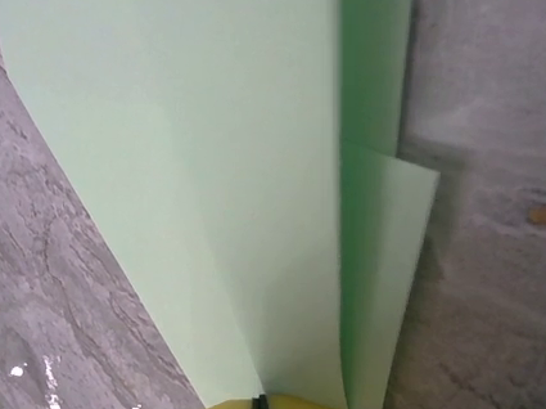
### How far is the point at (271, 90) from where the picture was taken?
0.072 meters

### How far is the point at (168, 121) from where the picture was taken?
0.088 meters

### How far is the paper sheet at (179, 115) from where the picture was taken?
0.086 meters

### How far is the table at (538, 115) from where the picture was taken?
0.053 meters

